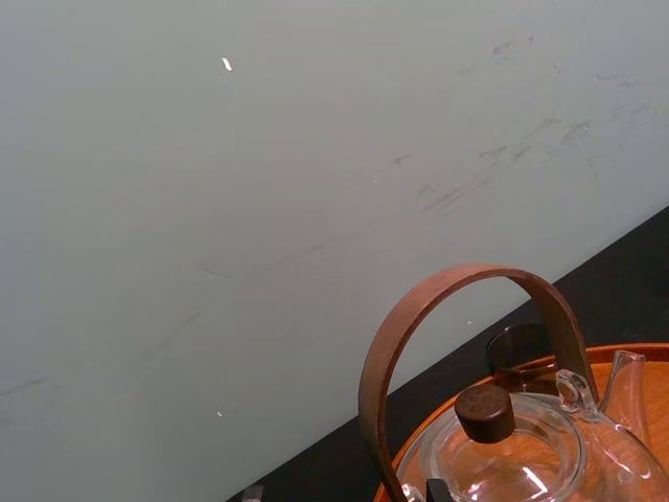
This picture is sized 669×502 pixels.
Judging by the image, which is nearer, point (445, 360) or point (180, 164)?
point (180, 164)

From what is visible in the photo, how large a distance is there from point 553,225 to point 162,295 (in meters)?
0.41

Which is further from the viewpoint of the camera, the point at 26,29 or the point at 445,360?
the point at 445,360

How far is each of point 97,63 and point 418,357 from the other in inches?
14.89

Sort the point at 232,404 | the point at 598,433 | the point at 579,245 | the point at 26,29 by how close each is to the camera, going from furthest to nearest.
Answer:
1. the point at 579,245
2. the point at 232,404
3. the point at 26,29
4. the point at 598,433

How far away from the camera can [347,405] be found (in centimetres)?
41.6

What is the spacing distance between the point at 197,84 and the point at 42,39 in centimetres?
10.3

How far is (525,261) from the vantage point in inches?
18.22

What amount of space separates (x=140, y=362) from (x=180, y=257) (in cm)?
9.3

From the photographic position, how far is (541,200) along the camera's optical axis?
0.46m

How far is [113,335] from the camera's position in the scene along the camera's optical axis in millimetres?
332

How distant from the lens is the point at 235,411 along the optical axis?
0.38 metres

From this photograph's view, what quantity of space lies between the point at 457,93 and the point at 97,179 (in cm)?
32.3

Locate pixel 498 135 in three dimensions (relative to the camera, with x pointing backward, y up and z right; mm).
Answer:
(-421, 118, 163)

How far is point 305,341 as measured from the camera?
1.279 ft

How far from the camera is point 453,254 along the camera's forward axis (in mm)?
429

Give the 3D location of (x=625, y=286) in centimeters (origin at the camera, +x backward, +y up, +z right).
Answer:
(-41.7, -3.5, 29.2)

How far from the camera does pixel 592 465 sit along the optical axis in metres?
0.17

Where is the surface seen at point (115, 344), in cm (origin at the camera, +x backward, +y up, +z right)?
(-33.4, -7.6, -18.0)

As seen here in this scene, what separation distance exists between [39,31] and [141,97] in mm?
73

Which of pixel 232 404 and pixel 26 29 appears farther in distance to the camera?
pixel 232 404

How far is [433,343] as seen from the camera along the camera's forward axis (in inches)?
16.98

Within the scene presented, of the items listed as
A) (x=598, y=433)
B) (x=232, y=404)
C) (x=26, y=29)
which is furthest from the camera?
(x=232, y=404)
